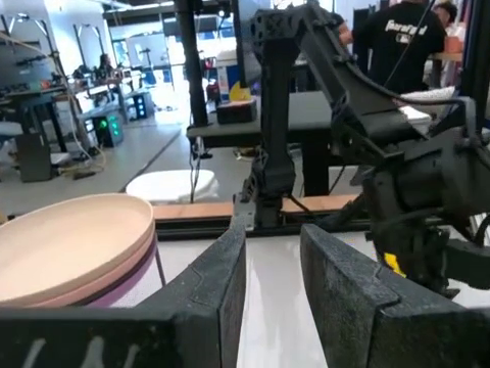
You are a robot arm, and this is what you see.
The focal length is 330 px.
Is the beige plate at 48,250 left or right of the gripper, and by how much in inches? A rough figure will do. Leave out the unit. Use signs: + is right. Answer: -9
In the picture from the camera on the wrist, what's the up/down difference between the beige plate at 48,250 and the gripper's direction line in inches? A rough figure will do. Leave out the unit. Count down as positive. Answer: +5
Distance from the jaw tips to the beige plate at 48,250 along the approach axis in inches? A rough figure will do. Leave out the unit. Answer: 8
